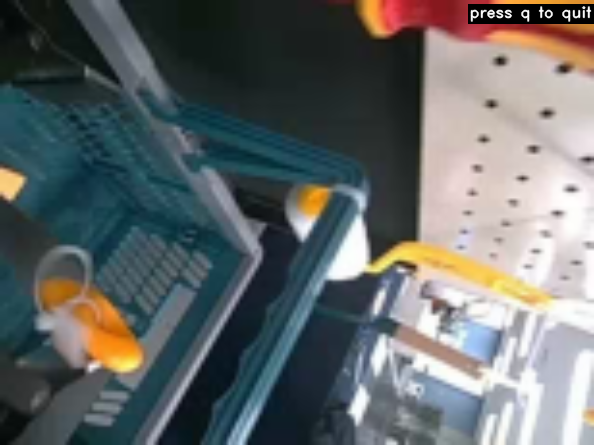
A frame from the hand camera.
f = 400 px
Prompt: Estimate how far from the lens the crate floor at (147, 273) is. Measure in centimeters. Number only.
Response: 36

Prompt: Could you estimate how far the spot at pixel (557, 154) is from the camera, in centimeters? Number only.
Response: 23

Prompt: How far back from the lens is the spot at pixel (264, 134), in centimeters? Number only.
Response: 20

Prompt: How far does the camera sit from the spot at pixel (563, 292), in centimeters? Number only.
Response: 35

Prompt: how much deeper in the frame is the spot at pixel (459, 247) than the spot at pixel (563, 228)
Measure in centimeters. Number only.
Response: 9

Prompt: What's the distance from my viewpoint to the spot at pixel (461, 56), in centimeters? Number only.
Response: 21

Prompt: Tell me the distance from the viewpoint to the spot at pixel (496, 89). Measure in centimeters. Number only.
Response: 22

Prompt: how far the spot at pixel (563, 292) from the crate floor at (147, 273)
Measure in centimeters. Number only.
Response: 37

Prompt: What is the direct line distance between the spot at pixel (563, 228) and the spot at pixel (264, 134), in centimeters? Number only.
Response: 23

